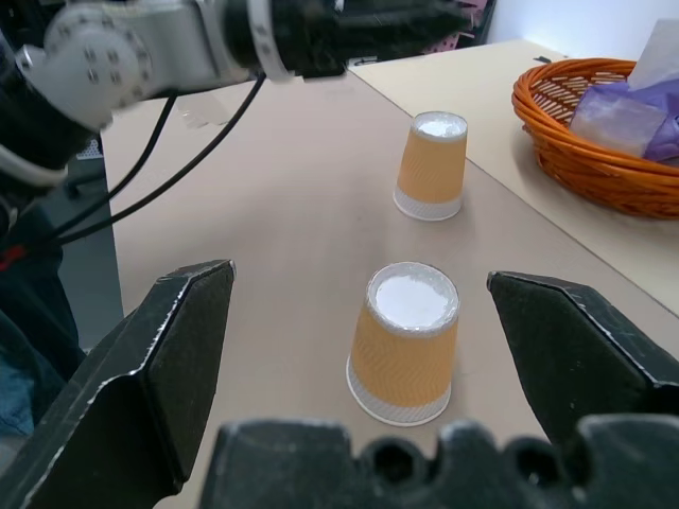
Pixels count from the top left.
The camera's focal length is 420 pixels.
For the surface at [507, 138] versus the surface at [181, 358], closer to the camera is the surface at [181, 358].
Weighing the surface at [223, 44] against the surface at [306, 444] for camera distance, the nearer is the surface at [306, 444].
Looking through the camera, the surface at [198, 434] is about 7cm away.
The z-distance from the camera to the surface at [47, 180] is 27cm.
